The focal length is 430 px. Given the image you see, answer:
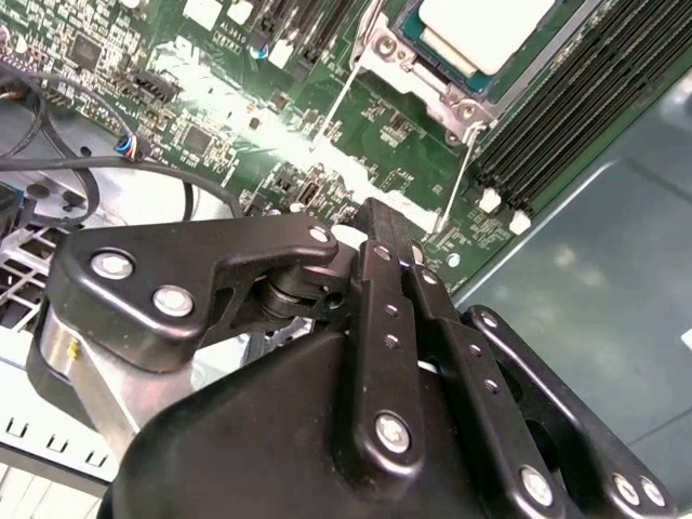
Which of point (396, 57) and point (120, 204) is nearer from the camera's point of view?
point (396, 57)

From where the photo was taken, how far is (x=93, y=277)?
6.5 cm

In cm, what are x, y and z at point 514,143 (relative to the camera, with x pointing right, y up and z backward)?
(8.1, 5.4, -20.3)

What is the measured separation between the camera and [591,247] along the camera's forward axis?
18.4cm

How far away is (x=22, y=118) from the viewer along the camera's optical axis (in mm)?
206

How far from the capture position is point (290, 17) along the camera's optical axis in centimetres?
17.5

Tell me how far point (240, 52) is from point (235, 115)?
0.028 metres

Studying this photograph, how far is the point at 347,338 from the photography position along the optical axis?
88mm

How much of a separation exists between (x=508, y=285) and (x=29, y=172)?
0.870ft

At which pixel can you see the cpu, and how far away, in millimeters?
(487, 26), 172 millimeters

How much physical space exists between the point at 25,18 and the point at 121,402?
0.662ft

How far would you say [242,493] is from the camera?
0.169 ft

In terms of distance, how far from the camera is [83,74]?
19.4cm

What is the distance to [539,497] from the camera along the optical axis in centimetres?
6.3

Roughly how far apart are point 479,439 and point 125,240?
0.071m

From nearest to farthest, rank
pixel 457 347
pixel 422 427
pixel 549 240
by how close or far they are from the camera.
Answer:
pixel 422 427 < pixel 457 347 < pixel 549 240

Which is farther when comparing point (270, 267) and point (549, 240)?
point (549, 240)

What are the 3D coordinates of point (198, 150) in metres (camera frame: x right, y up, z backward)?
(-0.072, 0.053, -0.211)
